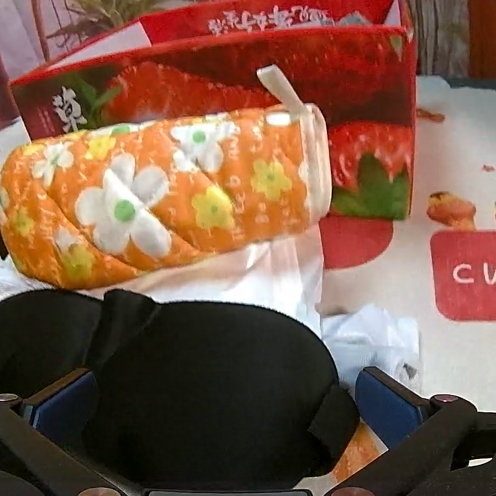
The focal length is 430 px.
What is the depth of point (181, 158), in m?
0.207
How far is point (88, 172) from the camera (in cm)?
22.0
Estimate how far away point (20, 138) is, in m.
0.593
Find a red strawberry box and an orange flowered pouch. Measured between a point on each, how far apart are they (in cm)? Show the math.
Red strawberry box: at (345, 48), depth ≈ 20.4 cm
Orange flowered pouch: at (104, 207), depth ≈ 21.7 cm
Offset in the image plane ≈ 15.4 cm
Depth offset = 21.7 - 20.4 = 1.3 cm
Distance = √(offset in the image plane² + depth offset²) = √(15.4² + 1.3²) = 15.5 cm
